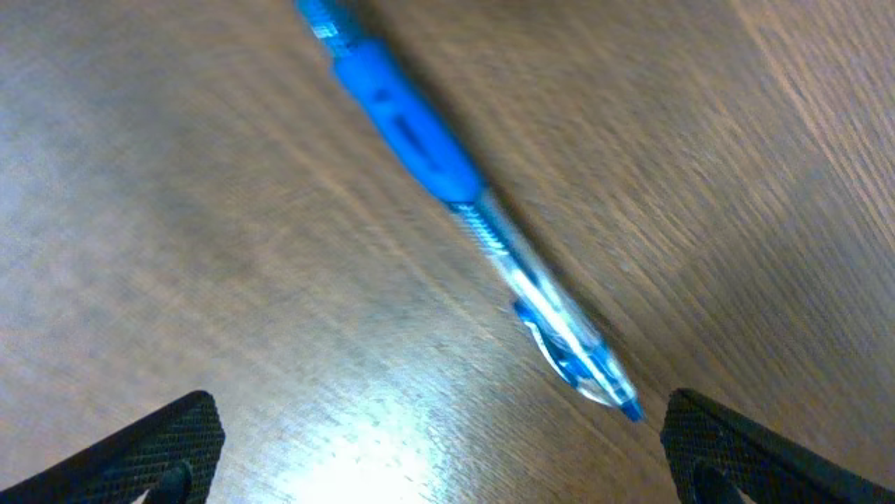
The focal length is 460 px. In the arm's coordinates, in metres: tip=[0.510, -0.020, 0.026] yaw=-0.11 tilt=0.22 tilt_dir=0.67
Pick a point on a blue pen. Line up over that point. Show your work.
Blue pen: pixel (414, 132)
Spot straight below the gripper: (425, 336)
Gap right in the image: about -0.003 m
Gap up in the image: about 0.056 m
Image right, in the arm's axes = (cos(yaw), sin(yaw)) = (cos(-0.11), sin(-0.11)) = (0.994, -0.110)
Image up, in the arm's axes = (-sin(yaw), cos(yaw)) = (0.110, 0.994)
Move = gap right * image right + gap up * image up = -0.003 * (0.994, -0.110) + 0.056 * (0.110, 0.994) = (0.003, 0.056) m
Target = tip + move = (0.510, -0.020) + (0.003, 0.056) = (0.513, 0.036) m
Length of the move = sqrt(0.003^2 + 0.056^2) = 0.056 m
Lined up before moving (within 0.02 m)? 0.056 >= 0.02, so no
